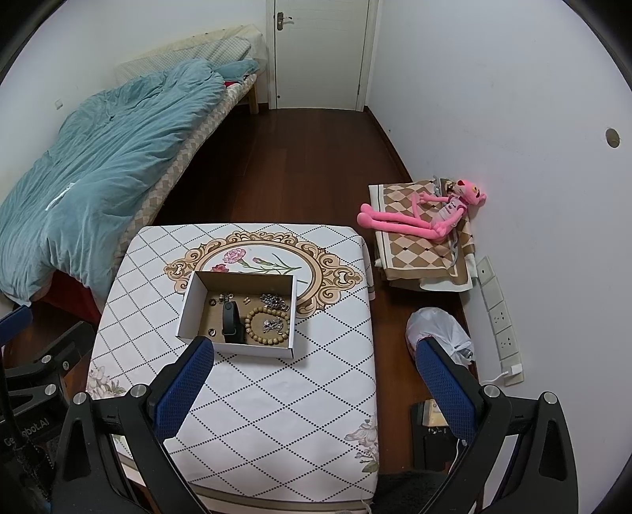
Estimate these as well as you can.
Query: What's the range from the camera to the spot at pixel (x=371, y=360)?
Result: Approximately 0.38 m
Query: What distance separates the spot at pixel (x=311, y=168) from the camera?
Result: Approximately 1.42 m
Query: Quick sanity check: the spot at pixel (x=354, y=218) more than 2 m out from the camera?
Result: No
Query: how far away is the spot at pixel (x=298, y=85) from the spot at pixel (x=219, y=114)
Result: Approximately 1.26 m
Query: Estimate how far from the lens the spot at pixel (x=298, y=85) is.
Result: Approximately 1.82 m
